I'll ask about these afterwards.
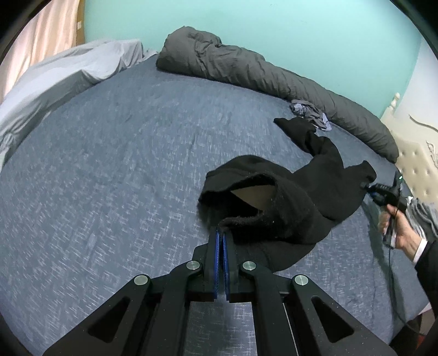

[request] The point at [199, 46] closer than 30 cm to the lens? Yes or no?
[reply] no
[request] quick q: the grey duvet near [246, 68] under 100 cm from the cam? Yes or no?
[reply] yes
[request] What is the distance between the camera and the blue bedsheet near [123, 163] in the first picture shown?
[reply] 25.9 cm
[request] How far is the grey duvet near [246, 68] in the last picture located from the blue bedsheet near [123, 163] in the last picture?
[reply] 63.5 cm
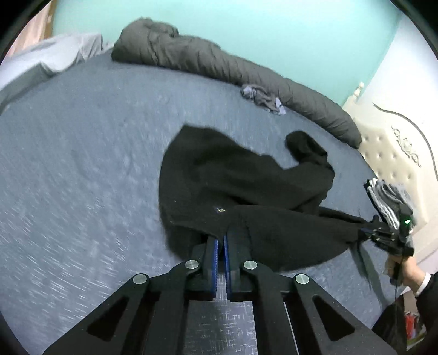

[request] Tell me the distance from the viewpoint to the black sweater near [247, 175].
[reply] 25.9 cm
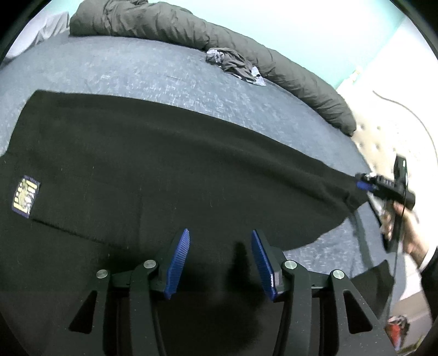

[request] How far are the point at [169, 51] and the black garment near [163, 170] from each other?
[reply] 49.1 cm
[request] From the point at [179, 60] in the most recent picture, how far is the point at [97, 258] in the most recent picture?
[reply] 49.9 cm
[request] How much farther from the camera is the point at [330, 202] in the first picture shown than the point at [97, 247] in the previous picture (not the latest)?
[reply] 14.0 cm
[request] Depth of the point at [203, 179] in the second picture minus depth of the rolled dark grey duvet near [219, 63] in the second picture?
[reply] -35.2 cm
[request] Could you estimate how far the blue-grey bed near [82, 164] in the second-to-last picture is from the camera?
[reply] 19.4 cm
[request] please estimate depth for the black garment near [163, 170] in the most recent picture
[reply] 15.9 cm
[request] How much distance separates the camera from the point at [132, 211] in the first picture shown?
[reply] 21.4 cm
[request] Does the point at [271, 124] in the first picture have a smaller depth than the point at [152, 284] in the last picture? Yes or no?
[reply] no
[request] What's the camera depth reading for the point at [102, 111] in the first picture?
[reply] 34.1 cm
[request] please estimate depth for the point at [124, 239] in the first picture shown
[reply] 18.7 cm
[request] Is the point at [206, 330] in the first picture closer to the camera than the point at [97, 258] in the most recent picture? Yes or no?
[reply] no
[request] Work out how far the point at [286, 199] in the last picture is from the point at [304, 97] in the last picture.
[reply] 77.1 cm
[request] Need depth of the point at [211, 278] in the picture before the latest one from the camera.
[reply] 7.1 cm
